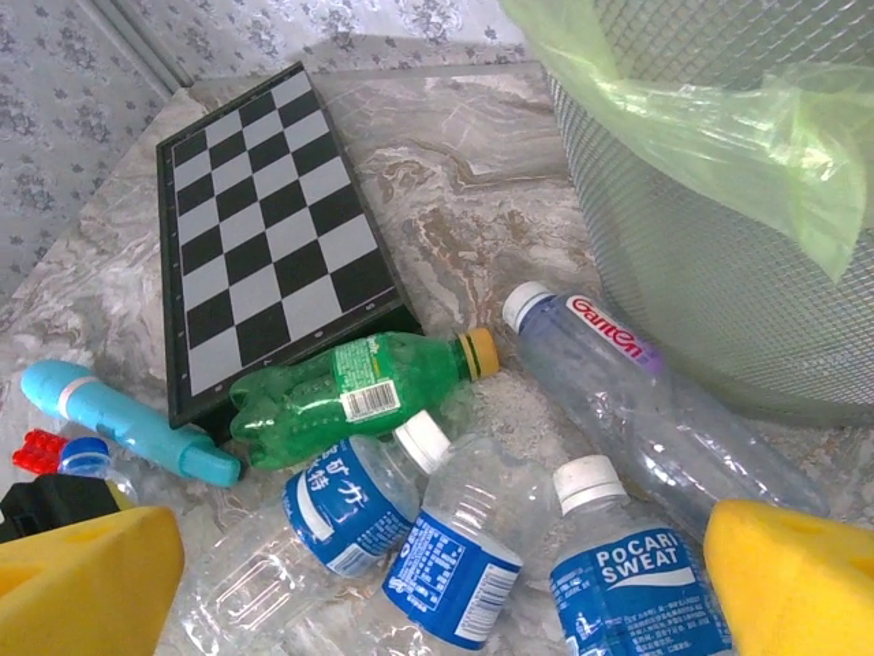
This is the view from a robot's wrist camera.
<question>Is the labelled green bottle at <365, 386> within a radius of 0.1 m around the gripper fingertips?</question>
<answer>No</answer>
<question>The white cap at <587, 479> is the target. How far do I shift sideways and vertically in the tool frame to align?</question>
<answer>Right by 0.069 m, down by 0.097 m</answer>
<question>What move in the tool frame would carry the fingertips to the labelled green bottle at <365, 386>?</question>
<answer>Left by 0.042 m, down by 0.086 m, forward by 0.190 m</answer>
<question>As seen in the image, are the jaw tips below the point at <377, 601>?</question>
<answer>No</answer>
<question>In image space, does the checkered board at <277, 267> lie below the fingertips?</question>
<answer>No</answer>
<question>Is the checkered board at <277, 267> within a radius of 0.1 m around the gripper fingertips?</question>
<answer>No</answer>
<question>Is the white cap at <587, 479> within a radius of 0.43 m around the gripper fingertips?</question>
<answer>Yes</answer>
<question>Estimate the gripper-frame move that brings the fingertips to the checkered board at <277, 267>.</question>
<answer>Left by 0.121 m, down by 0.057 m, forward by 0.314 m</answer>
